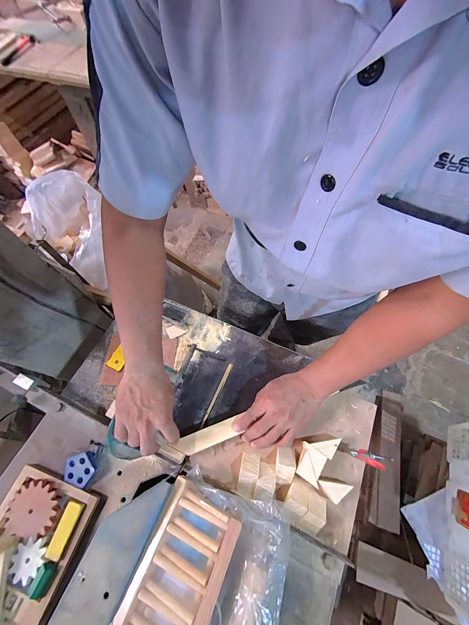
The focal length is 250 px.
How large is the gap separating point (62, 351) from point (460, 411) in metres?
1.67

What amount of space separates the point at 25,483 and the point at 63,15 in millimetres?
1898

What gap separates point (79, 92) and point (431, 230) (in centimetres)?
180.1

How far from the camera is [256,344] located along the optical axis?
569 mm

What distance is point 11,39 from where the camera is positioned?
1.14 metres

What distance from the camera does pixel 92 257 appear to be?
73.5 centimetres

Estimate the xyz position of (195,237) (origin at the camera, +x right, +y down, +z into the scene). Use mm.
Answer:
(-262, -503, 1677)

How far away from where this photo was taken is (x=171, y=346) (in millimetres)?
566

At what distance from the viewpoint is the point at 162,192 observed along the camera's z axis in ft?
0.95

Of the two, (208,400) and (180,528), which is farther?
(208,400)

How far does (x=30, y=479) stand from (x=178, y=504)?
0.968 feet

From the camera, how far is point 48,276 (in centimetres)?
63.1

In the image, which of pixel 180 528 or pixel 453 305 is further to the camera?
pixel 180 528

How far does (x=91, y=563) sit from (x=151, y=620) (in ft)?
0.35

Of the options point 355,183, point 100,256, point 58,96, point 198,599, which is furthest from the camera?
point 58,96

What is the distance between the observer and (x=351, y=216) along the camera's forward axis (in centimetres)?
20.8

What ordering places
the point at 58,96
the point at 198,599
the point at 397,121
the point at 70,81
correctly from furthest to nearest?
the point at 58,96 > the point at 70,81 > the point at 198,599 > the point at 397,121

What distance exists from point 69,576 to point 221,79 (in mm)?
691

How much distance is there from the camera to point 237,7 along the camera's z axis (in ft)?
0.50

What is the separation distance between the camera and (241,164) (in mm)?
224

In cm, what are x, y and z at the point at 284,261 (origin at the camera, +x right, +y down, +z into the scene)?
(6.2, -6.3, 30.6)

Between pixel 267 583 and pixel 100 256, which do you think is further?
pixel 100 256

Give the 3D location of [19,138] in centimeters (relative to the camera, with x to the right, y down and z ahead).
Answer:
(-140.4, -113.4, 162.3)
